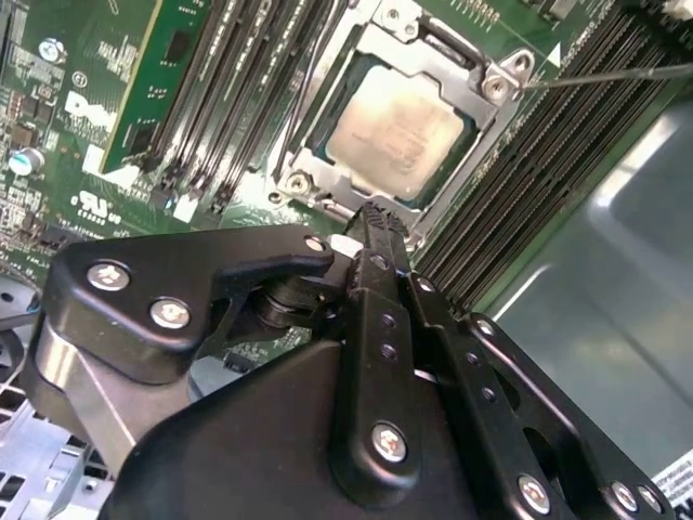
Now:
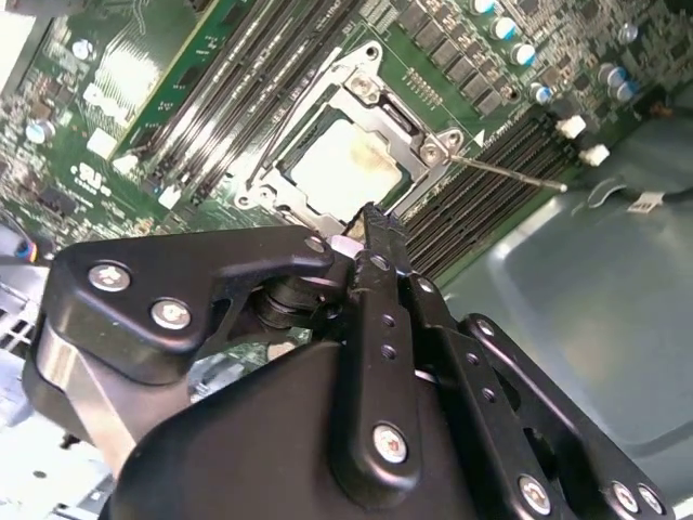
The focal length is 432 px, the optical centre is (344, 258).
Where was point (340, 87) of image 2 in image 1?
[367, 24]
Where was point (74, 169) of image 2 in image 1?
[74, 200]
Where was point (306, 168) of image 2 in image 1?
[343, 140]
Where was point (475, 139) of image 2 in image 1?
[550, 58]
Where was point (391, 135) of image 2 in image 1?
[442, 75]
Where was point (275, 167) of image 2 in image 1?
[305, 147]
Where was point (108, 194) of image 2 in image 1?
[118, 221]
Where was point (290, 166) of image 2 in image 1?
[323, 142]
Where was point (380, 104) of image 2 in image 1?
[421, 36]
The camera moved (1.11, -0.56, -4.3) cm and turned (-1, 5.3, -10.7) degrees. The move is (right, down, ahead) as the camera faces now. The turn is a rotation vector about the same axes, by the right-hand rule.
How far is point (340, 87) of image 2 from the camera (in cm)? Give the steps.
Match in image 1: (367, 24)
Lens distortion: small
Corrected for the turn = (367, 24) rotated by (1, -5.3, 10.7) degrees = (371, 20)
Shift in y = 20 - 87 = -67 px
Pixels from centre = 20 - 258 = -238 px
Depth = (focal length * move down - pixels from centre * move ahead) / shift = (432 * (-0.56) - (-238) * (-4.3)) / (-67) = (-241.92 - 1023.4) / (-67) = -1265.32 / (-67) = 18.9 cm
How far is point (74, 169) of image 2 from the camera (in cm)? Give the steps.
Match in image 1: (74, 200)
Lens distortion: small
Corrected for the turn = (74, 200) rotated by (1, -5.3, 10.7) degrees = (32, 132)
Shift in x = 32 - 74 = -42 px
Pixels from centre = 32 - 344 = -312 px
Depth = (focal length * move right - pixels from centre * move ahead) / shift = (432 * 1.11 - (-312) * (-4.3)) / (-42) = (479.52 - 1341.6) / (-42) = -862.08 / (-42) = 20.5 cm
